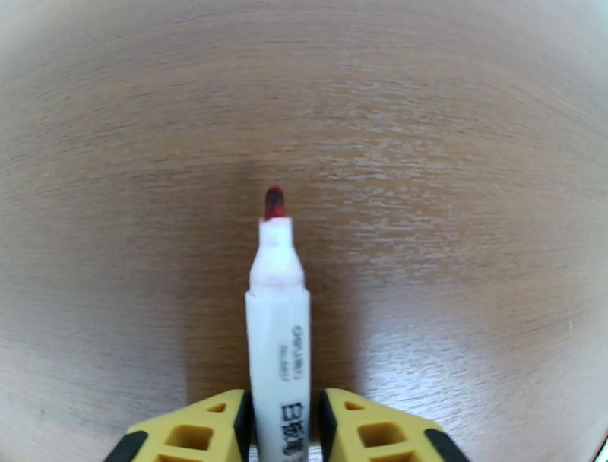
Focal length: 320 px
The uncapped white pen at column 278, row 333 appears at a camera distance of 7.2 cm.
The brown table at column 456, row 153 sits 9.1 cm from the camera.
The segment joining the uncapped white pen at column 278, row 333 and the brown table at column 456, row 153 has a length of 7.8 cm.
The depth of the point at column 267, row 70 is 8.7 cm.
